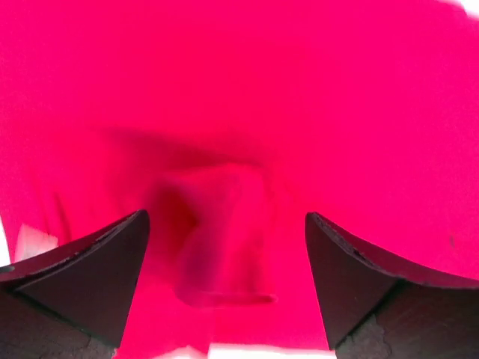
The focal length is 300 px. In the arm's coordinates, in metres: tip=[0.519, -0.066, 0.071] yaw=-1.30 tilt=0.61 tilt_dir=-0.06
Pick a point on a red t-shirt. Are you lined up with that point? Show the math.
Red t-shirt: at (239, 90)
Going straight down, the gripper lands at: (216, 189)
Gap right in the picture ≈ 0.015 m
Gap up in the picture ≈ 0.061 m
Picture right, in the arm's axes = (cos(yaw), sin(yaw)) = (cos(-1.30), sin(-1.30)) = (0.267, -0.964)
Picture up, in the arm's axes = (-sin(yaw), cos(yaw)) = (0.964, 0.267)
Move = gap right * picture right + gap up * picture up = 0.015 * (0.267, -0.964) + 0.061 * (0.964, 0.267) = (0.063, 0.002) m
Goal = tip + move = (0.519, -0.066) + (0.063, 0.002) = (0.582, -0.064) m
Distance to move = sqrt(0.063^2 + 0.002^2) = 0.063 m
Lined up (within 0.02 m)? 0.063 >= 0.02, so no
